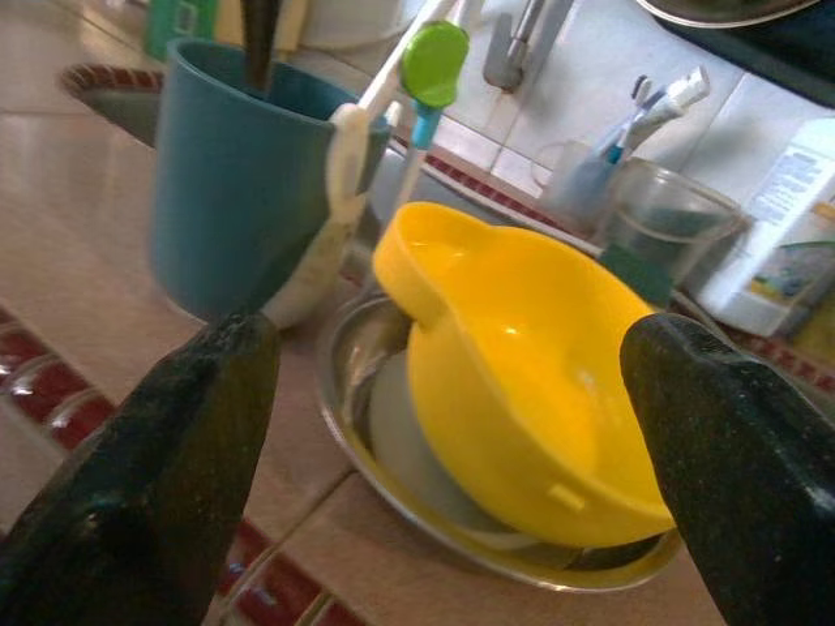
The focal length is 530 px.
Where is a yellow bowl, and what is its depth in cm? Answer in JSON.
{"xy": [514, 411], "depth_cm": 13.0}
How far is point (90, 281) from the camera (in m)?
0.209
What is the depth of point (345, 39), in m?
0.696
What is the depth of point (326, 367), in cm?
17.7
